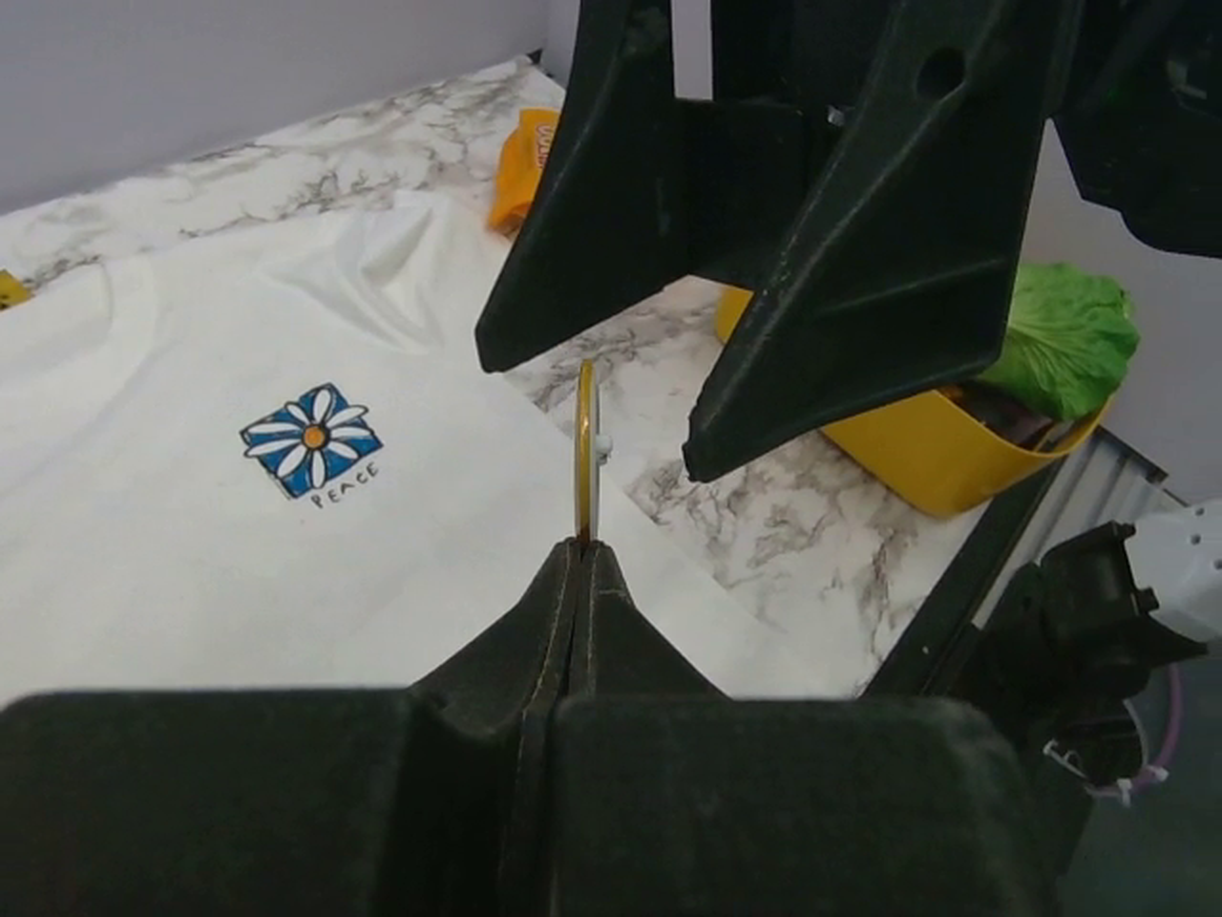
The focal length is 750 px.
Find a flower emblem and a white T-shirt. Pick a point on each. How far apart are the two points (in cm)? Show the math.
Flower emblem: pixel (316, 438), depth ≈ 52.3 cm
White T-shirt: pixel (273, 482), depth ≈ 49.7 cm
Gap in the image plane ≈ 3.5 cm
Depth gap = 52.3 − 49.7 = 2.6 cm
Distance = √(gap in the image plane² + depth gap²) = √(3.5² + 2.6²) = 4.4 cm
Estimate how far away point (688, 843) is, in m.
0.03
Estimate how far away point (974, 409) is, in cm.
59.1
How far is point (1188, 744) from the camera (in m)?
0.55
